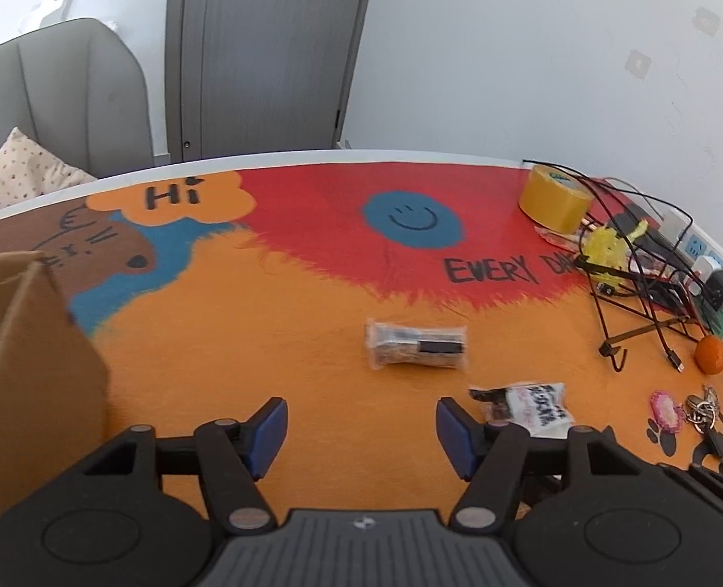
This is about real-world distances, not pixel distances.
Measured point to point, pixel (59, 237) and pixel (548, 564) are 36.5 cm apart.
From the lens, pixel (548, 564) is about 4.3 cm away.
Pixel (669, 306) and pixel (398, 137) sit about 126.9 cm from each other.
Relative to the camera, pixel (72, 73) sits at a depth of 49.7 cm.
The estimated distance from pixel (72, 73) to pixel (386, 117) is 121.4 cm.
